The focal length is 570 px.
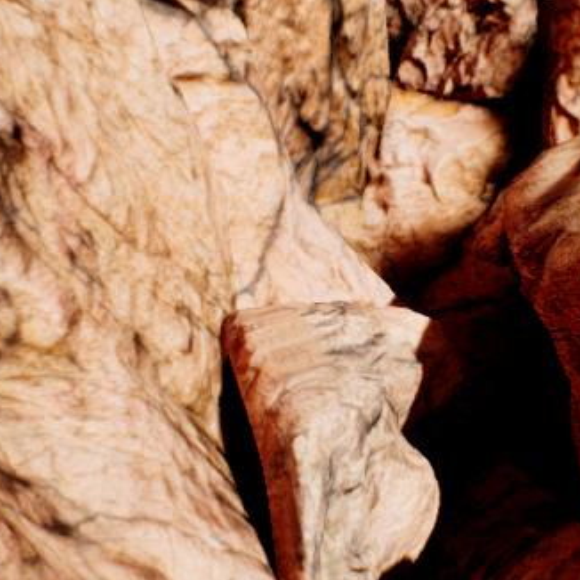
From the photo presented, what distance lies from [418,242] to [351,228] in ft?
12.7

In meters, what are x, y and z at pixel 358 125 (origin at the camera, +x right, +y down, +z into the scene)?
(3.72, -8.58, 29.84)

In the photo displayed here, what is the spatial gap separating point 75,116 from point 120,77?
282cm

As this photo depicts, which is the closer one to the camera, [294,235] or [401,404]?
[401,404]

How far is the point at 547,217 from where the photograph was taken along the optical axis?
597 inches

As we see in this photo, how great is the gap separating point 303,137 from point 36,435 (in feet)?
67.4

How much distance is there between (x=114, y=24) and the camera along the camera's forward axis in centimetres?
1485

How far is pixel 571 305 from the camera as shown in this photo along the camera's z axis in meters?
12.6

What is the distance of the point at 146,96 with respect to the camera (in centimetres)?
1535

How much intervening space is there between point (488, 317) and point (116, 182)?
22.4m

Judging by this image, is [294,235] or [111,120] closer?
[111,120]

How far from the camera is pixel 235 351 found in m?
15.2

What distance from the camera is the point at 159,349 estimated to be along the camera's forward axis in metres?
12.8

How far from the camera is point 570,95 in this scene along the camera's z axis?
2711 centimetres

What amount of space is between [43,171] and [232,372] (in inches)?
302

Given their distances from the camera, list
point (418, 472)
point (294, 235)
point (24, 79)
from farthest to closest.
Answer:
point (294, 235), point (418, 472), point (24, 79)

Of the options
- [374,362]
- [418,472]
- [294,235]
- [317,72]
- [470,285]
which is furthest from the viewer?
[470,285]

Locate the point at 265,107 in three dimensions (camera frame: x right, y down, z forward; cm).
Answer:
(-70, -626, 2016)

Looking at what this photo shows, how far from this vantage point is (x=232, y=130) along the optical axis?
19336mm

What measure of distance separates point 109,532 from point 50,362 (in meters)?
3.15

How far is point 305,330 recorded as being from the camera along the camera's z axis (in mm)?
15232

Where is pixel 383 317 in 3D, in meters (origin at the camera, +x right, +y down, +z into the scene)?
(2.74, 0.80, 16.14)

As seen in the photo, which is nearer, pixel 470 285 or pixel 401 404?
pixel 401 404
